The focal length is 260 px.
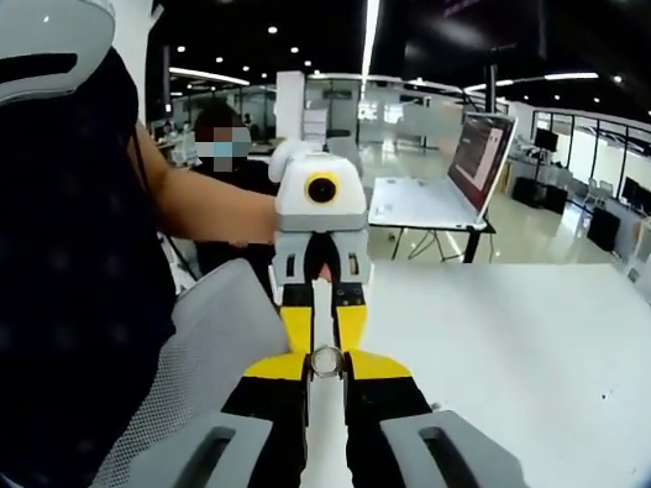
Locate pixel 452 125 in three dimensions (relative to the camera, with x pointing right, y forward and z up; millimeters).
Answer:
(2501, 4315, 2297)

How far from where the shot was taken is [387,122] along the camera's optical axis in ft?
15.421

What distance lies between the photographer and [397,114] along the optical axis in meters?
4.582

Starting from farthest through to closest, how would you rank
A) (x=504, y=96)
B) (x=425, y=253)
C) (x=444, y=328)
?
(x=504, y=96), (x=425, y=253), (x=444, y=328)

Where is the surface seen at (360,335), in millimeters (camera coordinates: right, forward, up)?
(22, 160, -58)

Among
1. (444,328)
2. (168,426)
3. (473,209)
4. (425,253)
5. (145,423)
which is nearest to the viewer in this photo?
(145,423)

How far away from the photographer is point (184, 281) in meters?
0.910

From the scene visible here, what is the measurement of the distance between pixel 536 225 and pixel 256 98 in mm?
5564

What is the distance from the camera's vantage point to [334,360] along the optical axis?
0.114m

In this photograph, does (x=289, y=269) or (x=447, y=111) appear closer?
(x=289, y=269)

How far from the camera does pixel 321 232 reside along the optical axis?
236 mm

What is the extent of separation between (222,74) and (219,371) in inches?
228.36

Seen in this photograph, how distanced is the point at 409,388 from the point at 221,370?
0.281 metres

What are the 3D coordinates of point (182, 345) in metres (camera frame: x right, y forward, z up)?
(-0.153, 0.236, -0.110)

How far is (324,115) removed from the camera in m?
4.667

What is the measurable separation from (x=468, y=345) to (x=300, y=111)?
16.785 feet

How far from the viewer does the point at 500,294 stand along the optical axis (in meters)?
0.525

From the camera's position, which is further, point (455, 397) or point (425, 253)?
point (425, 253)

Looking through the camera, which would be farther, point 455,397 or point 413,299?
point 413,299

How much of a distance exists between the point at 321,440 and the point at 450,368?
9.17 inches

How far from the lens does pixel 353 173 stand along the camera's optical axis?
8.17 inches

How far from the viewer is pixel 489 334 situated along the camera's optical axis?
1.373ft

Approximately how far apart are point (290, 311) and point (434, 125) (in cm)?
534.1
